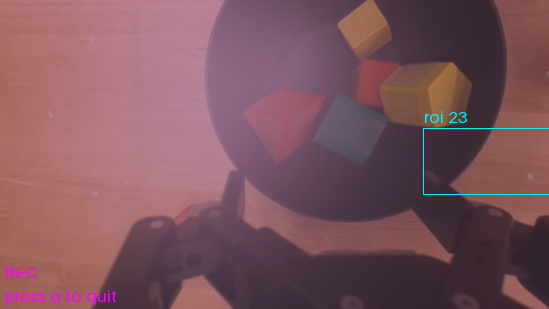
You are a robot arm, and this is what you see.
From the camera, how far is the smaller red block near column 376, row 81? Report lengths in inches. approx. 8.9 inches
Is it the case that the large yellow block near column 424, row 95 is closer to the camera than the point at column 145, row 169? yes
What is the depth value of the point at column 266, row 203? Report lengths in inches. approx. 10.5 inches
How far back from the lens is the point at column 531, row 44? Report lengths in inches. approx. 9.2 inches
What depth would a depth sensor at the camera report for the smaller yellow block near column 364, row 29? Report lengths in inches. approx. 8.6 inches
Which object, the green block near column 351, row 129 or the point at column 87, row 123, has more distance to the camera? the point at column 87, row 123
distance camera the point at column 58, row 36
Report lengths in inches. approx. 10.2 inches
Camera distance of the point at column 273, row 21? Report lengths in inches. approx. 8.8 inches
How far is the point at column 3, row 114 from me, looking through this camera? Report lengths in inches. approx. 10.8 inches
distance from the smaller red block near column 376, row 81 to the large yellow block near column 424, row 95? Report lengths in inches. approx. 1.9 inches
